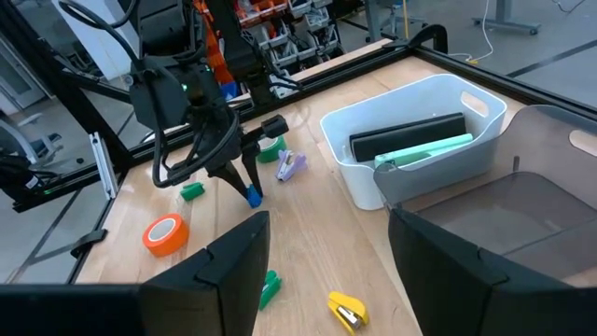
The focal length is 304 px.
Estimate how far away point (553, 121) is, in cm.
29.4
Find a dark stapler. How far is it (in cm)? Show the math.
Location: (408, 137)
Edges: (352, 149), (464, 125)
Size in the image = √((464 - 352)² + (149 - 125)²) = 115 px
Actual size ≈ 14.6 cm
Distance = focal length × actual size / size in the image = 304 × 14.6 / 115 = 38.6 cm
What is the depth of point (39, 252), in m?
2.21
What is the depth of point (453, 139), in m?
0.37
